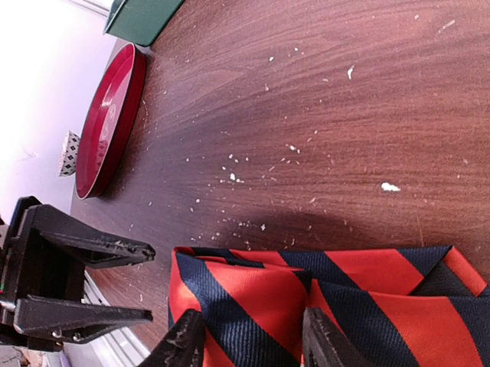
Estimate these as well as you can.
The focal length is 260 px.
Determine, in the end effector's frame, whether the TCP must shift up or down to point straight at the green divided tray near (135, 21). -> Move up.
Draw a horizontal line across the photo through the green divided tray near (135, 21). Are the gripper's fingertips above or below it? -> In the photo, the gripper's fingertips are below the green divided tray near (135, 21).
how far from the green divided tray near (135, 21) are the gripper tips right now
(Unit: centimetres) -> Looks like 41.6 cm.
